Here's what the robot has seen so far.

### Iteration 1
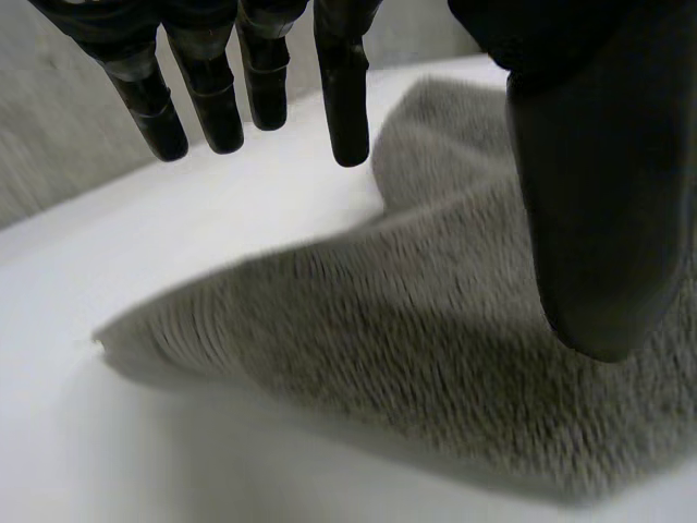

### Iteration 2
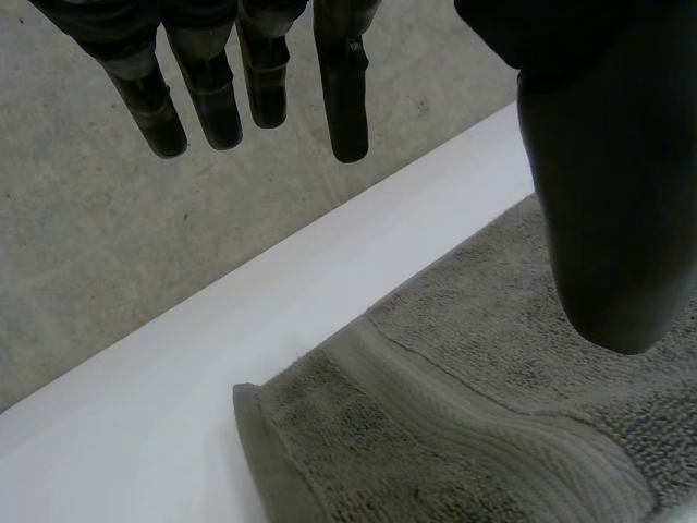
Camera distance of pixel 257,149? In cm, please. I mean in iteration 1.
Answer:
Roughly 55.0 cm.
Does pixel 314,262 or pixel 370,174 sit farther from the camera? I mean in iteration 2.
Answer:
Pixel 370,174.
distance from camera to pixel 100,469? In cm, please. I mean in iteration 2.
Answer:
Roughly 34.6 cm.
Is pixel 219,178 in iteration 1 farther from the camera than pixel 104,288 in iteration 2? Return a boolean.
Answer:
False
